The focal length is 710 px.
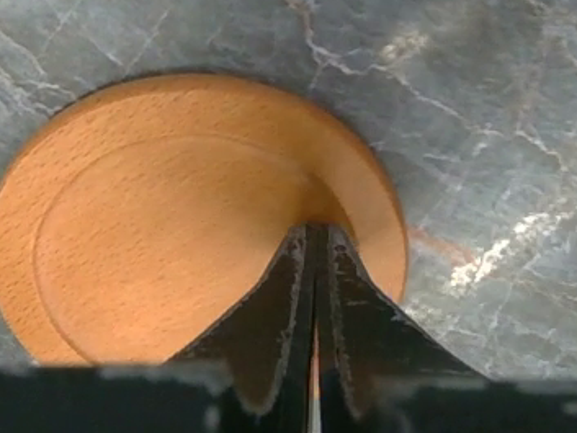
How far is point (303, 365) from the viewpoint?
0.264 ft

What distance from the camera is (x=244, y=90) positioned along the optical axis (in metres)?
0.133

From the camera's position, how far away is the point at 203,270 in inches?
5.89

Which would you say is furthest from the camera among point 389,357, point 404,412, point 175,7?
point 175,7

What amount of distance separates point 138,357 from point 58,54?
6.7cm

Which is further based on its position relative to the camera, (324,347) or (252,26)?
(252,26)

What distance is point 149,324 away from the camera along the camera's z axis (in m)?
0.155

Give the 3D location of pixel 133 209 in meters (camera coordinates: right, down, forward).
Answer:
(-0.030, -0.002, 0.142)

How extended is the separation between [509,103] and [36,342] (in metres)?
0.112

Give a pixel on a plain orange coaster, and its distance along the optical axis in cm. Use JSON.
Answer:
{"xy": [161, 226], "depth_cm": 14.4}

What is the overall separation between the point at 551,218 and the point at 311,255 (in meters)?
0.065

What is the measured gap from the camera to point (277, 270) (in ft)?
0.378

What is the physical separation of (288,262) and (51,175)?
52mm

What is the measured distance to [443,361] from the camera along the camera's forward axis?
80 millimetres

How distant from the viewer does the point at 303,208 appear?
145 millimetres

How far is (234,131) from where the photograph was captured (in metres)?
0.135

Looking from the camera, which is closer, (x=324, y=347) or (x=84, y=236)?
(x=324, y=347)

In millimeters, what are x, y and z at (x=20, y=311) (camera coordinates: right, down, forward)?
(-56, 20, 154)
